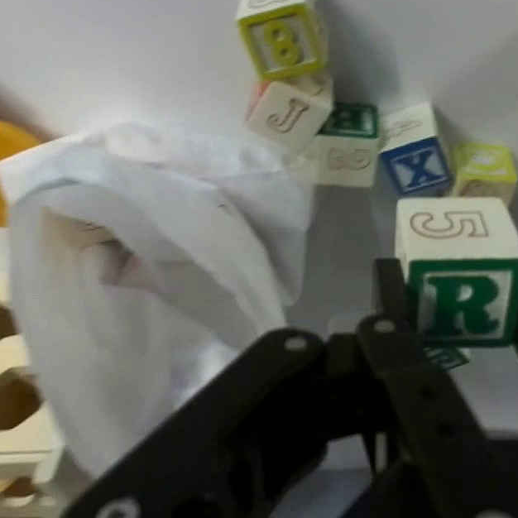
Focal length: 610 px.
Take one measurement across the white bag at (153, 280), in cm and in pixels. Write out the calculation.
Real span: about 14.2 cm
Edges: (19, 328), (309, 225)
Span in pixels = sqrt((309 - 19)^2 + (328 - 225)^2) = 308 px
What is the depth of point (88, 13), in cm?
27.3
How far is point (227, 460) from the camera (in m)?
0.092
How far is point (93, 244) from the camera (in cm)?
29.9
